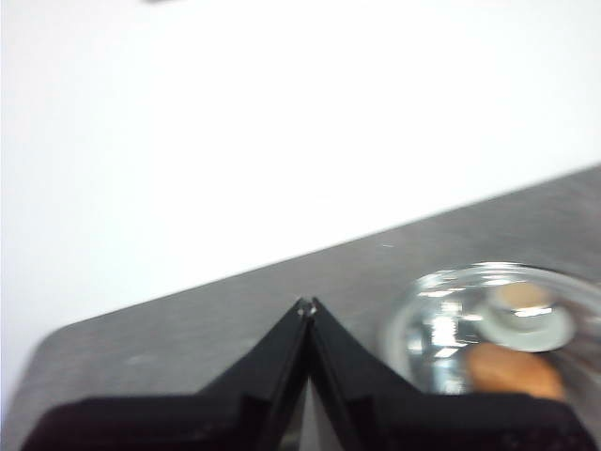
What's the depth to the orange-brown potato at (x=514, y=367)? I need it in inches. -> 15.4 in
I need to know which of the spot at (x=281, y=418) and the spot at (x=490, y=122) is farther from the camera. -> the spot at (x=490, y=122)
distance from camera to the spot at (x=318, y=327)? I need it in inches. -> 4.3 in
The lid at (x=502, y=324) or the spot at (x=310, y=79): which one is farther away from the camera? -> the spot at (x=310, y=79)
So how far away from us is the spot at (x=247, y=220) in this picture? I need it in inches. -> 30.2 in
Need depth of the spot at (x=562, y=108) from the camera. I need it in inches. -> 31.4 in
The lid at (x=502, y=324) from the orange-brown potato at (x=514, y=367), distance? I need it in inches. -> 2.5 in
